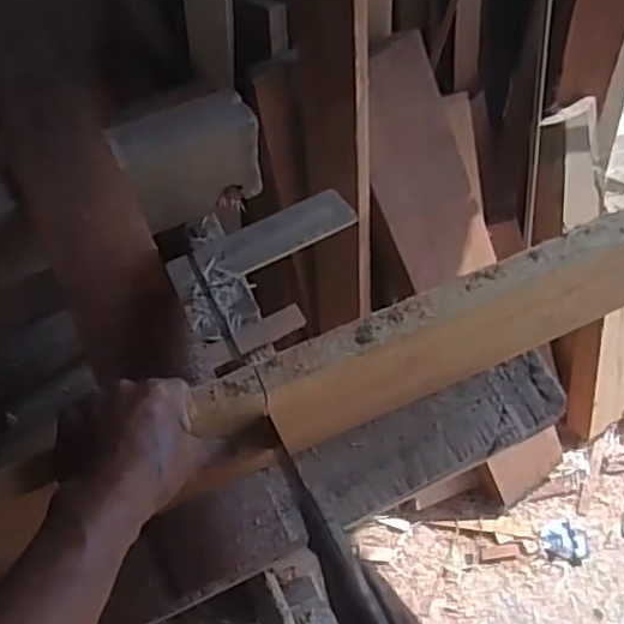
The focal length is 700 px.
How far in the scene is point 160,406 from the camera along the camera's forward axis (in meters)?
0.47

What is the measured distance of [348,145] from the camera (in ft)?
3.13

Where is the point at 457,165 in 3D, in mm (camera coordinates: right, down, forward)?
(209, -201, 1069)

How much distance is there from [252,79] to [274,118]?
55 mm

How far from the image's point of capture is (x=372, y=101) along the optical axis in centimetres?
94.7

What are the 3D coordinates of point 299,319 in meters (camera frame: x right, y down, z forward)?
(-0.017, 0.017, 0.841)

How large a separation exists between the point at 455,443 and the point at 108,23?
704 millimetres

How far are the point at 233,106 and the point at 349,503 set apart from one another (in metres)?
0.49

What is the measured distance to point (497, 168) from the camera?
130.1cm

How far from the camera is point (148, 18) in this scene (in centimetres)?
98.2

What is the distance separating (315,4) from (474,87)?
0.42m

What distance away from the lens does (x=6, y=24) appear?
89.8cm

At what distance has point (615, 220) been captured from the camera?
58.7cm

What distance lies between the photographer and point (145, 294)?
0.70m

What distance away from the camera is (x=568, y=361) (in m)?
1.33

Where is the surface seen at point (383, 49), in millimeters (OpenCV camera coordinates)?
(88, -326, 965)
